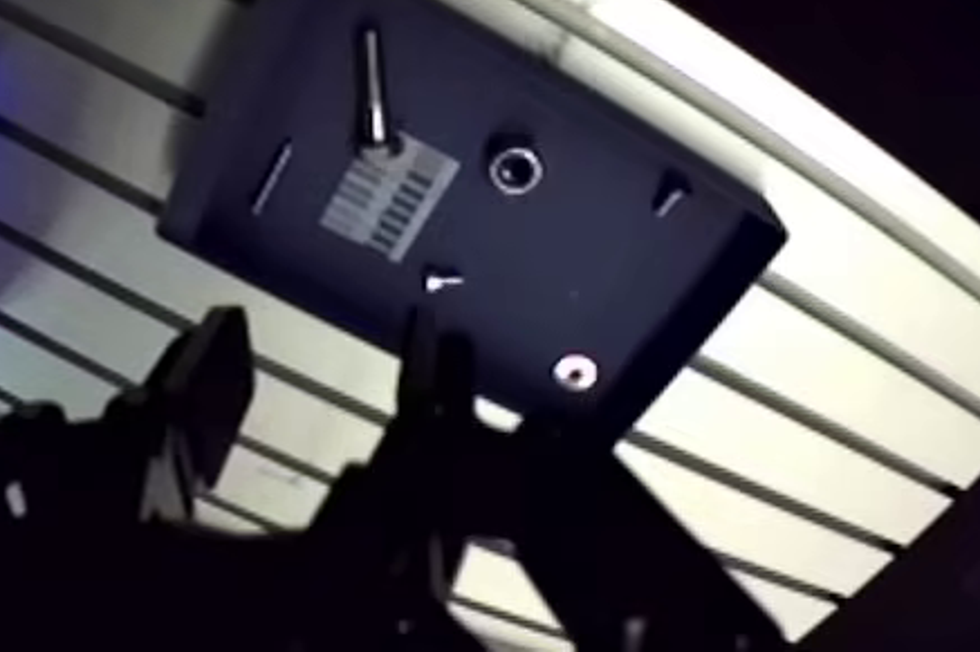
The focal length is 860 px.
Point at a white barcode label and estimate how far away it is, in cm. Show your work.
Pixel: (391, 189)
Edges: (349, 169), (428, 216)
Span in pixels = sqrt((428 - 349)**2 + (216 - 169)**2) = 92 px
True span ~ 3.6 cm
Depth = focal length * true span / span in pixels = 860 * 3.6 / 92 = 33.7 cm
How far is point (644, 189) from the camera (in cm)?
33.1
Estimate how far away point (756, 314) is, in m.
0.364
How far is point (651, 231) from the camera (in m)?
0.340
